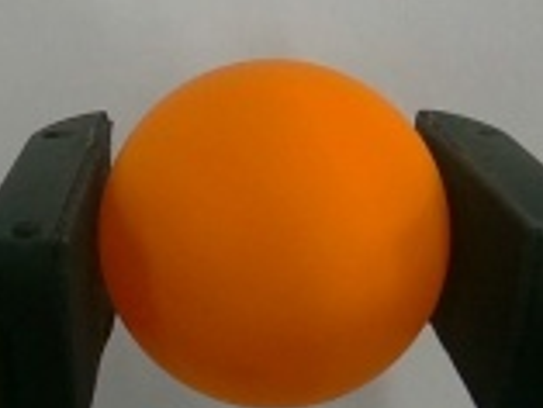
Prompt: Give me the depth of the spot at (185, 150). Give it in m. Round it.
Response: 0.09

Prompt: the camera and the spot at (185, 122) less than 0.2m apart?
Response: yes

